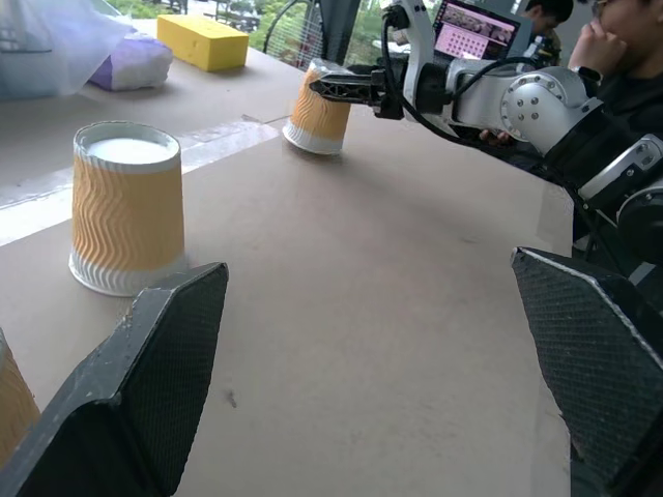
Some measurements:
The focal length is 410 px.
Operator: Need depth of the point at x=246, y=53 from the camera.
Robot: 26.2 inches.
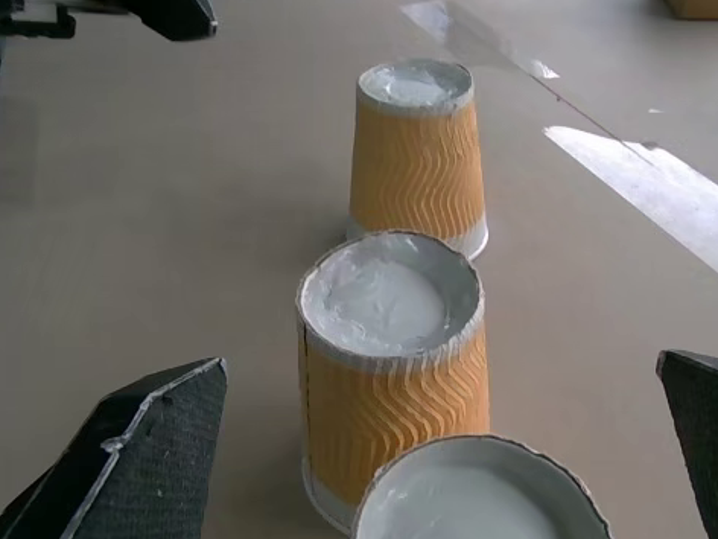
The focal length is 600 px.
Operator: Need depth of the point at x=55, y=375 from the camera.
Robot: 10.4 inches.
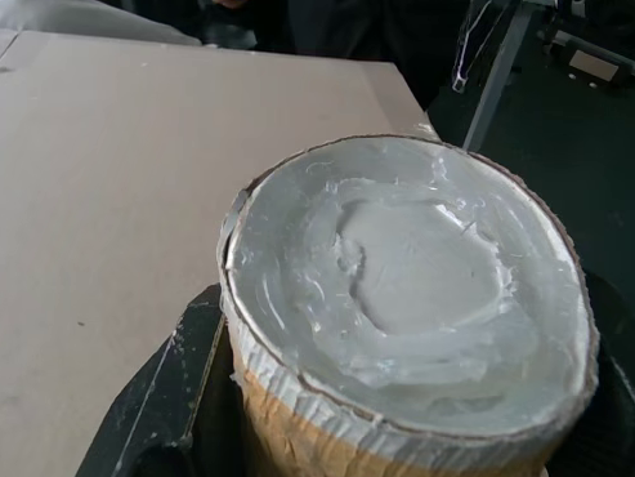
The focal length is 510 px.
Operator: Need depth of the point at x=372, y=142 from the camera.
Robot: 3.1 inches.
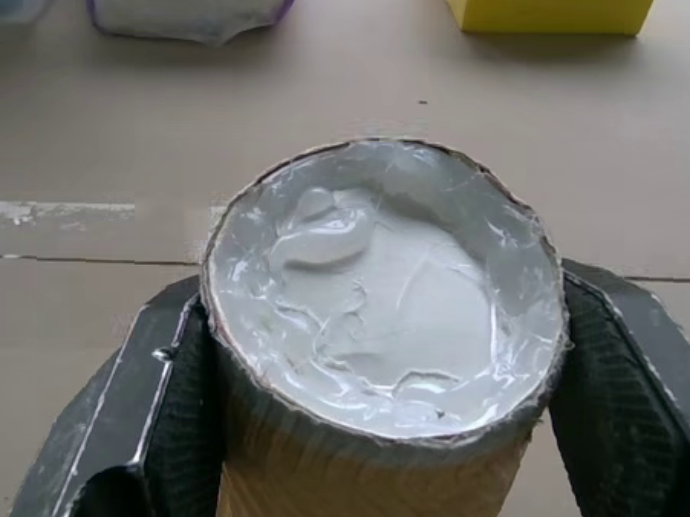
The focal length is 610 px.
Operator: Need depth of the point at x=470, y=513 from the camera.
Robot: 3.3 inches.
